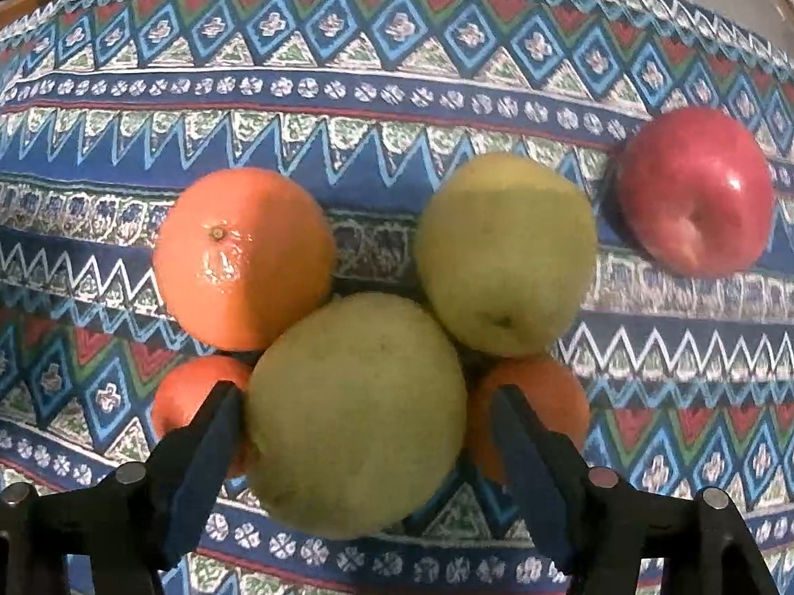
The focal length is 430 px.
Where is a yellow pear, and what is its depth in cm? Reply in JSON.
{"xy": [505, 239], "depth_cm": 11.8}
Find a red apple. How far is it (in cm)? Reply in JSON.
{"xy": [697, 196], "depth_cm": 11.8}
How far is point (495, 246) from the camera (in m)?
0.119
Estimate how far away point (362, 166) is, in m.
0.187
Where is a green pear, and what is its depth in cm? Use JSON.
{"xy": [355, 401], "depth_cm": 10.1}
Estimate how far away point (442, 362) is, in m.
0.116
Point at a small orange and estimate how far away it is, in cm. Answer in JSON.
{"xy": [245, 249], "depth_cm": 12.6}
